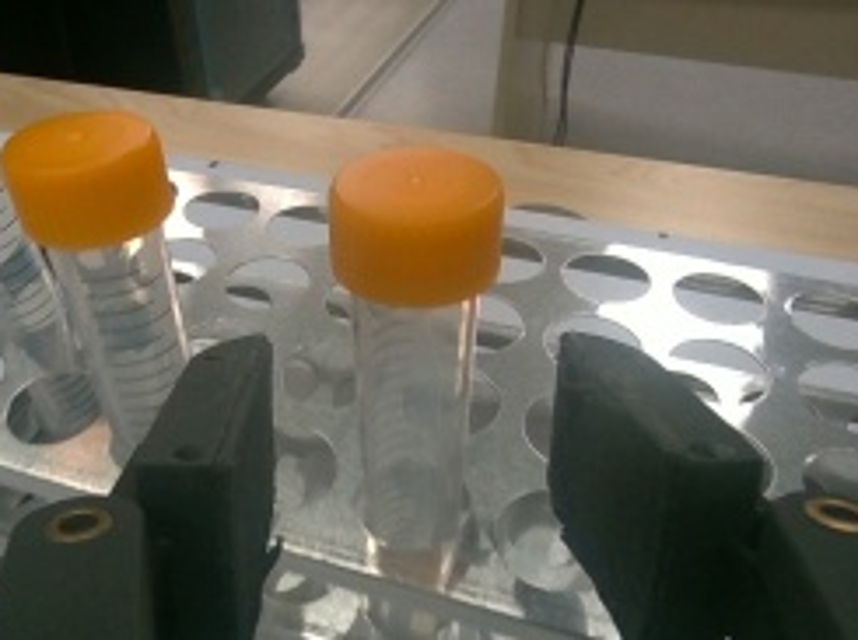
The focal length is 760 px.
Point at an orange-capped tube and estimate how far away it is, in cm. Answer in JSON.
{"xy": [414, 197], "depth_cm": 8.7}
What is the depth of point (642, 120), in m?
1.885
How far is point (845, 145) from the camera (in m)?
1.786
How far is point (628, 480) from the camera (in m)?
0.081
